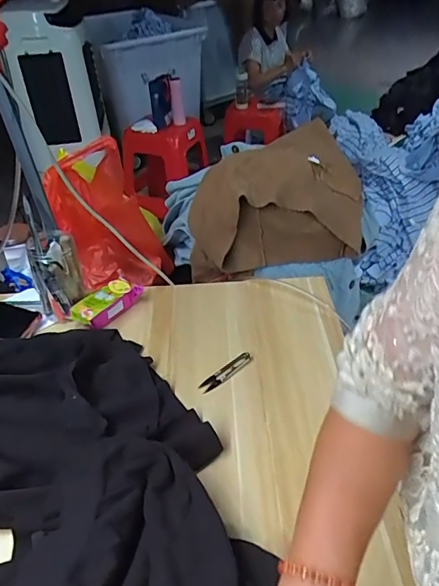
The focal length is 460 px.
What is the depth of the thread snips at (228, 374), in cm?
75.3
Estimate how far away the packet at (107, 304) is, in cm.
86.1
